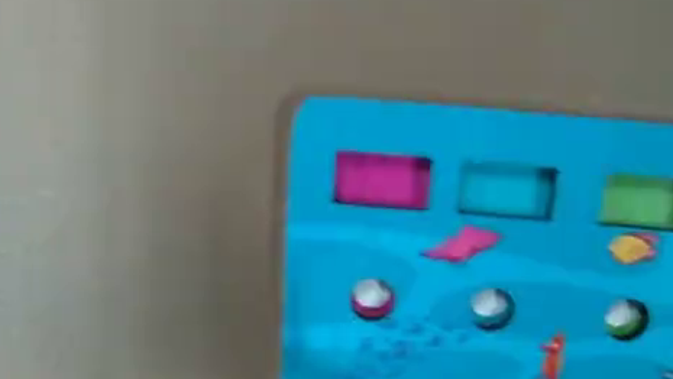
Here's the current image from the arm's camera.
When swapping the printed pink fish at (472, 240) and the pink block at (369, 178), which object travels toward the right of the frame: the printed pink fish or the pink block at (369, 178)?
the pink block

Sweeping across the image from its left edge, which of the printed pink fish or the pink block at (369, 178) would the gripper draw level with first?
the pink block

Working up from the photo's lower edge, would the printed pink fish be met later than the pink block at (369, 178)?
no

